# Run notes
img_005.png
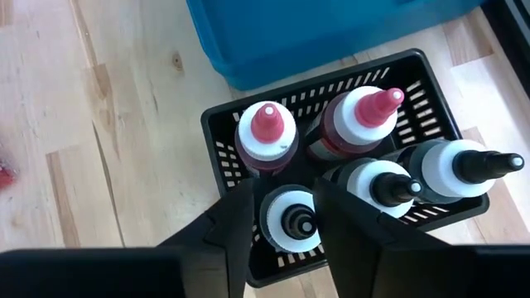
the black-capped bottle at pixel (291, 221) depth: 11.3 centimeters.
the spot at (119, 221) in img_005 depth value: 21.4 centimeters.
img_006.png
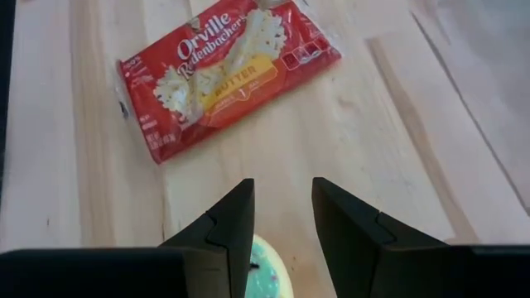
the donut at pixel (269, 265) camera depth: 15.1 centimeters.
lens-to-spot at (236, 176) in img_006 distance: 19.5 centimeters.
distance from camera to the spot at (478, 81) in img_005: 23.3 centimeters.
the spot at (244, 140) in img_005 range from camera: 12.5 centimeters.
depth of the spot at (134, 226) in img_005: 21.4 centimeters.
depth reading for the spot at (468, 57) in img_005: 23.6 centimeters.
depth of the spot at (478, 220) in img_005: 21.4 centimeters.
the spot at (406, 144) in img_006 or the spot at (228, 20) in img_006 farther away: The spot at (228, 20) in img_006.
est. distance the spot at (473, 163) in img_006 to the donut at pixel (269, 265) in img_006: 14.7 centimeters.
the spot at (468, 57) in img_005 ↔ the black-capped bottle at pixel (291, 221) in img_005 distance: 23.7 centimeters.
